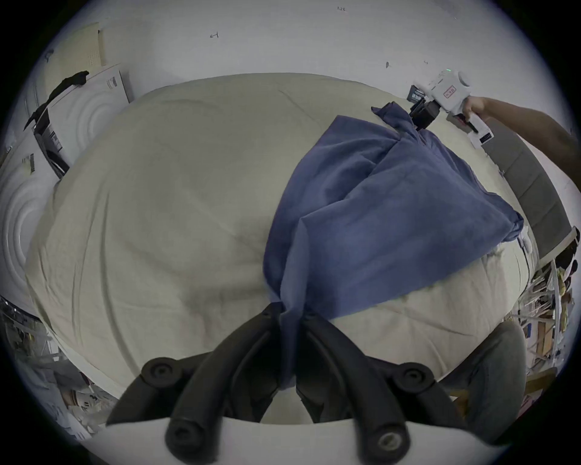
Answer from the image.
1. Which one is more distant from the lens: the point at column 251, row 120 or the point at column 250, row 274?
The point at column 251, row 120, by depth.
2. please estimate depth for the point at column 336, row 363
Close to 5.4 cm.
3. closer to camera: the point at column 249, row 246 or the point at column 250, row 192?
It looks like the point at column 249, row 246 is nearer.
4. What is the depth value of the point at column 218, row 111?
Around 27.3 cm.
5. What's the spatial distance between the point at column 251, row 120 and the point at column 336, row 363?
The distance is about 33.0 cm.
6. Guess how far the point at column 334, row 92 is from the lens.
That's 41.7 cm.
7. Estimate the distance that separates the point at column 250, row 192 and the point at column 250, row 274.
It comes to 8.4 cm.
